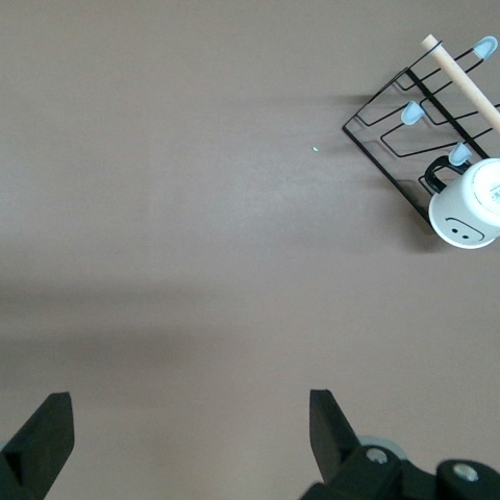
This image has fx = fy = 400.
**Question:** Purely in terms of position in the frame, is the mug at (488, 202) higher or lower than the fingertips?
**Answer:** higher

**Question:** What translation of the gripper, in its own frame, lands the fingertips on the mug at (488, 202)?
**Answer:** right 32.1 centimeters; up 8.1 centimeters; forward 29.9 centimeters

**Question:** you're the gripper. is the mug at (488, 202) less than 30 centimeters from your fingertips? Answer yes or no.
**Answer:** no

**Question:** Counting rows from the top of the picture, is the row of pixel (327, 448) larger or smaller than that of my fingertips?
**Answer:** larger

